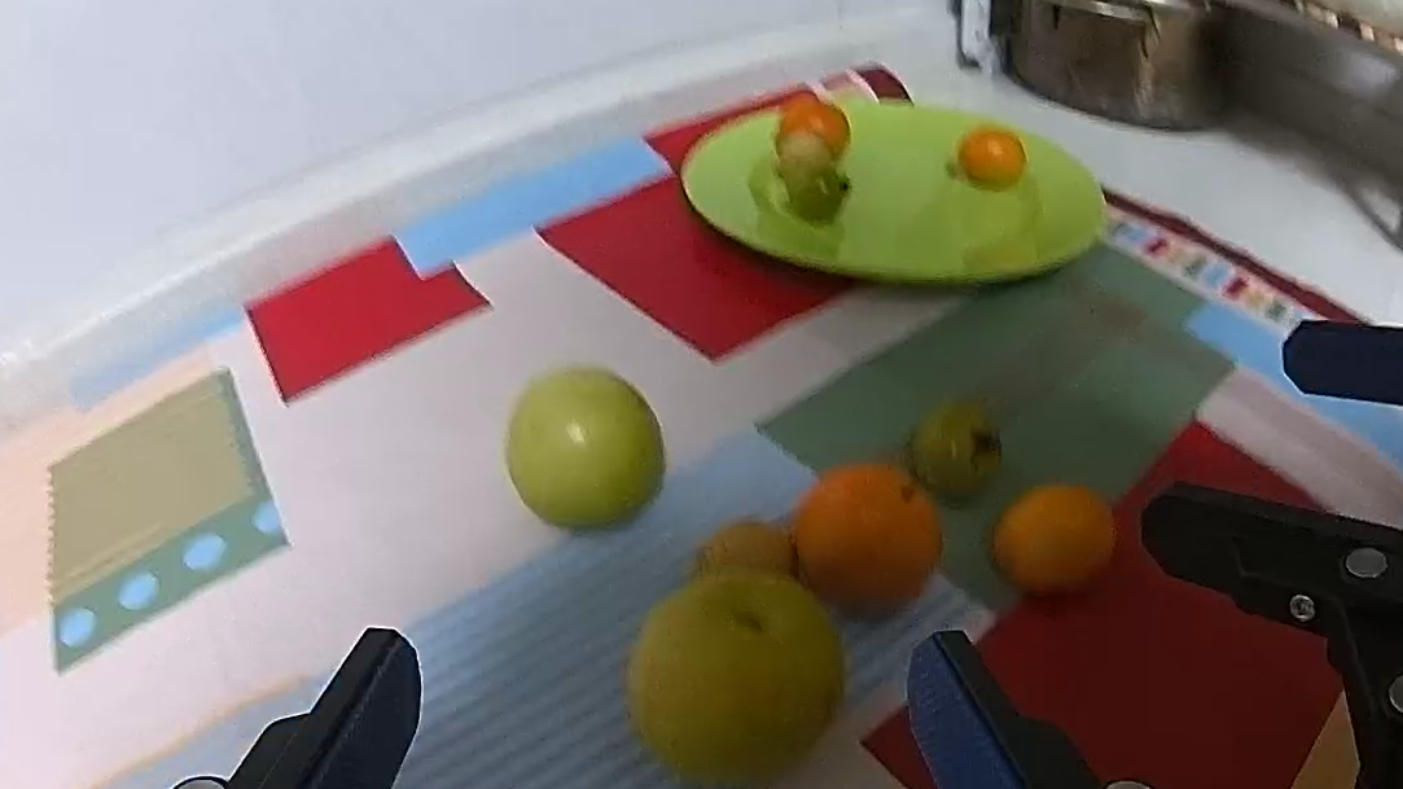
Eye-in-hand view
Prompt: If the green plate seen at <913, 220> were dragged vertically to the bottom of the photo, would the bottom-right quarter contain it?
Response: yes

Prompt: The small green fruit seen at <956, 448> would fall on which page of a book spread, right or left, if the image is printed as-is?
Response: right

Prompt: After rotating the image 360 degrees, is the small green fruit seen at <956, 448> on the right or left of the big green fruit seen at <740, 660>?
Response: right

